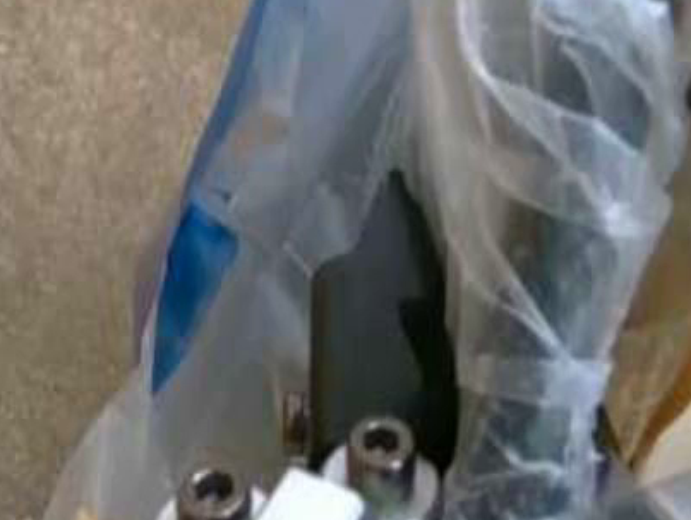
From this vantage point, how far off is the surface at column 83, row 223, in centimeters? about 44.2 cm
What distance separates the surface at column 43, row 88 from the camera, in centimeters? about 46.0 cm
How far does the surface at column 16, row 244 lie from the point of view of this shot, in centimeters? about 43.0 cm
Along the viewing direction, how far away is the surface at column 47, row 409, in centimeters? about 41.0 cm
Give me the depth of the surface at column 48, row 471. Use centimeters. about 40.1 cm
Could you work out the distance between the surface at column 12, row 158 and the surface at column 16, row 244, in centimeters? about 3.8 cm
